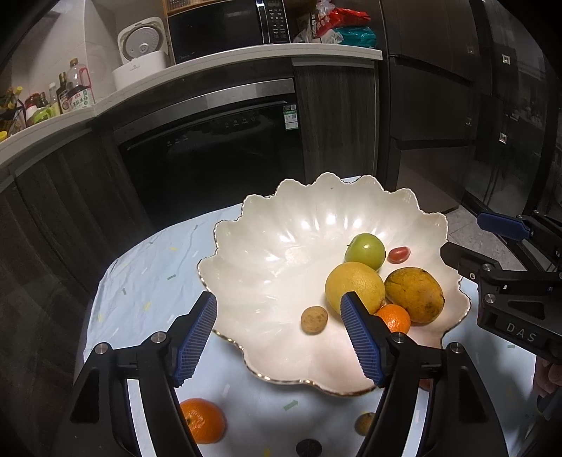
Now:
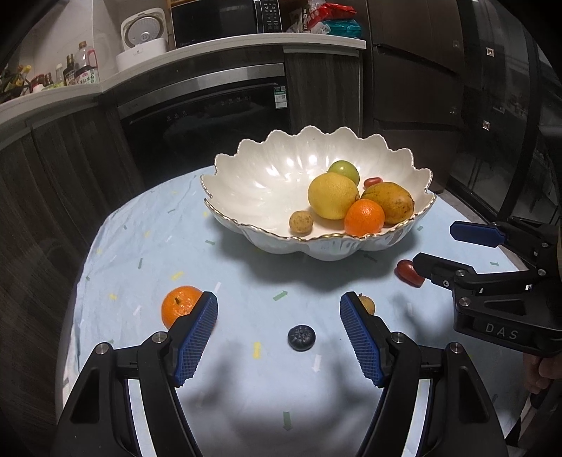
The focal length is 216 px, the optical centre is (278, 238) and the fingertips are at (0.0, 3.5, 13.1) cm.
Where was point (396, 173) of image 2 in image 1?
[426, 241]
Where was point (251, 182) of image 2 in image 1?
[259, 252]
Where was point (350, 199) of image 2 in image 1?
[375, 306]
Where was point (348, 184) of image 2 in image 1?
[374, 286]
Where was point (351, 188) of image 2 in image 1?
[377, 290]
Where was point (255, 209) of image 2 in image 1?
[264, 293]
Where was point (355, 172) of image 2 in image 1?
[381, 250]
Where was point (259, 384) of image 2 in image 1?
out of view
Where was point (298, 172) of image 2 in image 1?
[314, 235]
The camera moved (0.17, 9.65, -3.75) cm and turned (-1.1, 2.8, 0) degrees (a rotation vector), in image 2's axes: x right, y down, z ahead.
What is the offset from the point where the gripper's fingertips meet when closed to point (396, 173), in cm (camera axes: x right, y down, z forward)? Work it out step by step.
Match in image 1: (426, 241)
Lens distortion: too large to triangulate
Estimated depth ≈ 27.1 cm
Right of the camera ≈ 17.1 cm
Down from the camera ≈ -9.5 cm
From the fingertips = (right, down, depth) - fingertips = (17.1, -9.5, 27.1) - (0.0, 3.5, 13.1) = (17.1, -13.0, 14.0) cm
If I closed now, would that point be between the fingertips? no
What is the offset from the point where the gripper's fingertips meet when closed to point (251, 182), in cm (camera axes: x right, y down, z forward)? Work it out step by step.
Match in image 1: (259, 252)
Lens distortion: small
With the camera's turn undone = (259, 252) rotated by (1.1, -2.8, 0) degrees = (248, 248)
Parallax in y = 248 - 182 = 66 px
Pixels from centre = 248 - 238 = 10 px
Depth = (focal length × move down - pixels from centre × move ahead) / parallax = (216 × 9.65 - 10 × (-3.75)) / 66 = (2084.4 - (-37.5)) / 66 = 2121.9 / 66 = 32.1 cm
Right of the camera ≈ -4.2 cm
Down from the camera ≈ -8.5 cm
From the fingertips = (right, down, depth) - fingertips = (-4.2, -8.5, 32.1) - (0.0, 3.5, 13.1) = (-4.2, -12.0, 19.0) cm
If I closed now, would that point be between the fingertips? no
